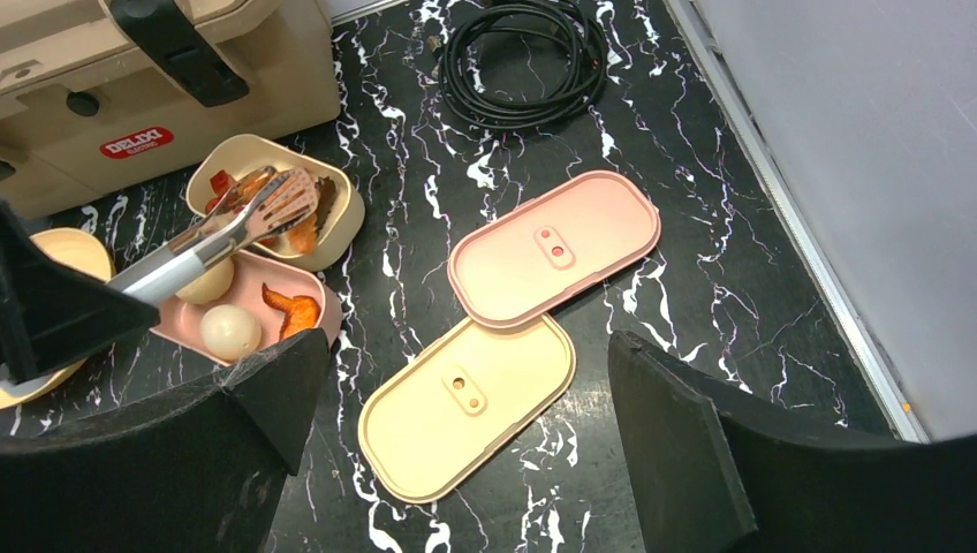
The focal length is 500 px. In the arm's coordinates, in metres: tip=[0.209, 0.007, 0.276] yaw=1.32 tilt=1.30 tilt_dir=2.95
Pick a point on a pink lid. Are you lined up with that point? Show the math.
Pink lid: at (581, 230)
Spot straight below the gripper: (554, 441)
Offset right in the image ≈ 0.037 m
Offset up in the image ≈ 0.176 m
Image right, in the arm's axes = (cos(yaw), sin(yaw)) = (cos(1.32), sin(1.32)) = (0.248, 0.969)
Image up, in the arm's axes = (-sin(yaw), cos(yaw)) = (-0.969, 0.248)
Move = offset right · image right + offset up · image up = 0.037 · (0.248, 0.969) + 0.176 · (-0.969, 0.248) = (-0.161, 0.080) m
Goal = tip + move = (0.209, 0.007) + (-0.161, 0.080) = (0.048, 0.087) m
Length of the move = √((-0.161)² + 0.080²) = 0.180 m
Lined up (within 0.02 m)? 0.180 ≥ 0.02, so no
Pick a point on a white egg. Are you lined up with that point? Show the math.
White egg: at (228, 325)
Spot straight below the gripper: (554, 441)
Offset right in the image ≈ -0.272 m
Offset up in the image ≈ 0.101 m
Image right, in the arm's axes = (cos(yaw), sin(yaw)) = (cos(1.32), sin(1.32)) = (0.248, 0.969)
Image up, in the arm's axes = (-sin(yaw), cos(yaw)) = (-0.969, 0.248)
Move = offset right · image right + offset up · image up = -0.272 · (0.248, 0.969) + 0.101 · (-0.969, 0.248) = (-0.165, -0.239) m
Goal = tip + move = (0.209, 0.007) + (-0.165, -0.239) = (0.044, -0.232) m
Length of the move = √((-0.165)² + (-0.239)²) = 0.290 m
Lined up (within 0.02 m)? 0.290 ≥ 0.02, so no
